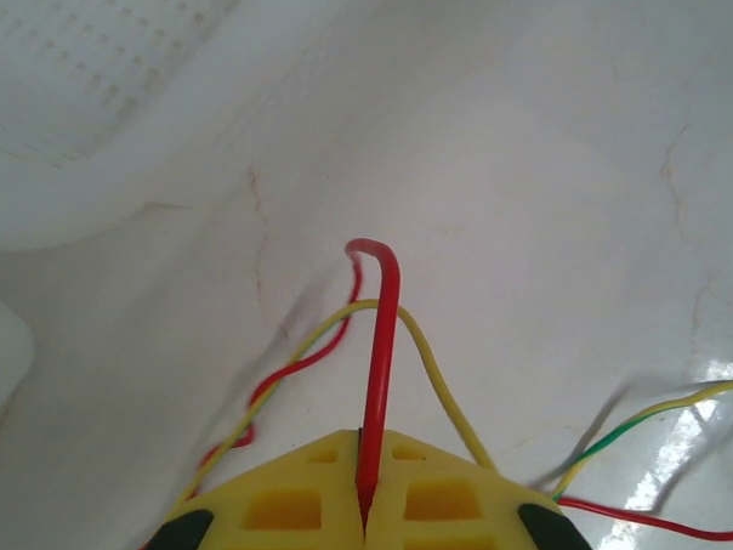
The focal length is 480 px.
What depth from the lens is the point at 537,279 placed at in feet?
0.602

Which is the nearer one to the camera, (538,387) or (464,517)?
(464,517)

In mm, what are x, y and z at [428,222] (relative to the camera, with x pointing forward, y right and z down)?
(189, 25, -21)

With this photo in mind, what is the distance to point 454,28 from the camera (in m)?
0.204

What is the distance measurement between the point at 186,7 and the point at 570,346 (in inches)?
8.28

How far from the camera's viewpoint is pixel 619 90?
19.6cm

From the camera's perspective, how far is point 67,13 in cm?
20.3

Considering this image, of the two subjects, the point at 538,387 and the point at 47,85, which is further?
the point at 47,85

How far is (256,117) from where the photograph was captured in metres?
0.158

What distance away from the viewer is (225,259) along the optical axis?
7.46 inches

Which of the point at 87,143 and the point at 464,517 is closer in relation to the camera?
the point at 464,517

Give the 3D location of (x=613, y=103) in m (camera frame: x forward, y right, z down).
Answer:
(0.195, 0.101, -0.070)

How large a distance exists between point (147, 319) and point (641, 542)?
0.198m

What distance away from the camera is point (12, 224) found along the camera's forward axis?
0.278ft

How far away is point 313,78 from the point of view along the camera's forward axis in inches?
7.85

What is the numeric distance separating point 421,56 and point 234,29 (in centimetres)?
13.0

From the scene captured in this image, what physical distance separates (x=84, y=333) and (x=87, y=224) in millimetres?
122
